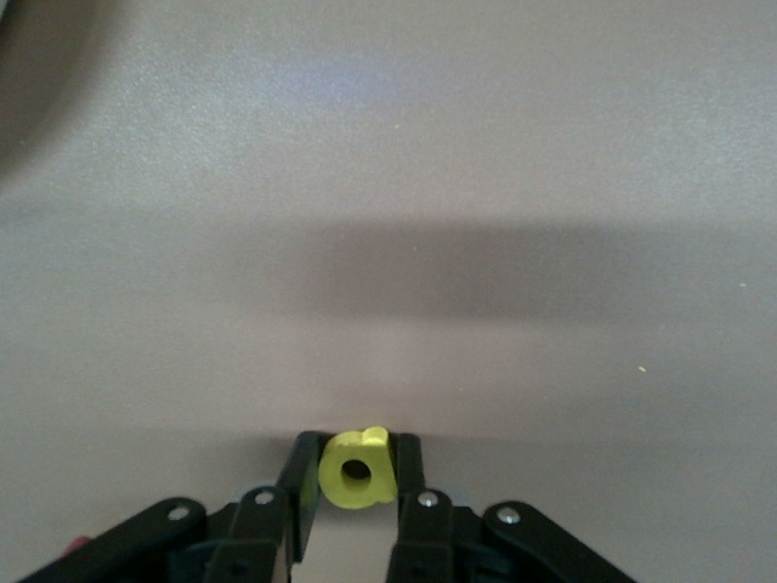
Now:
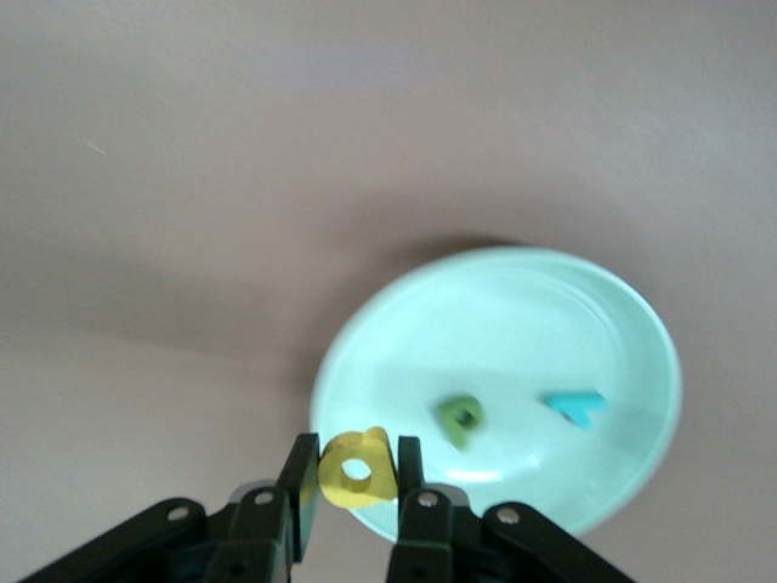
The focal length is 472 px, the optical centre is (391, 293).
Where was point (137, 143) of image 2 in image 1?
[696, 351]
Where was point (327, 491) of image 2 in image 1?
moved
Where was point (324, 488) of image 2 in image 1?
moved
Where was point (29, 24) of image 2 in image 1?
[570, 235]
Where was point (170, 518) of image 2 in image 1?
on the gripper
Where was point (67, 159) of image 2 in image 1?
[600, 394]
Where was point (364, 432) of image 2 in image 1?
moved
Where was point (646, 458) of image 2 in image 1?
out of view
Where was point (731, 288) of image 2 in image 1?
out of view
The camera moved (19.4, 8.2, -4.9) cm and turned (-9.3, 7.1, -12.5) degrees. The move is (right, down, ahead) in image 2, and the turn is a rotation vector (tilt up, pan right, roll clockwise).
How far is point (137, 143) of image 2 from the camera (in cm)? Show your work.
In image 1: (696, 351)
Lens distortion: small
Without the rotation = (696, 351) rotated by (9.3, -7.1, 12.5) degrees = (605, 327)
Parallax in x = 605 − 137 = 468 px
Pixels from centre = 605 − 391 = 214 px
Depth = (focal length × move right − pixels from centre × move ahead) / parallax = (472 × 19.4 − 214 × (-4.9)) / 468 = (9156.8 − (-1048.6)) / 468 = 10205.4 / 468 = 21.8 cm
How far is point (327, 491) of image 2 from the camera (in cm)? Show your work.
In image 1: it moved, so can't triangulate
Depth ≈ 15.1 cm
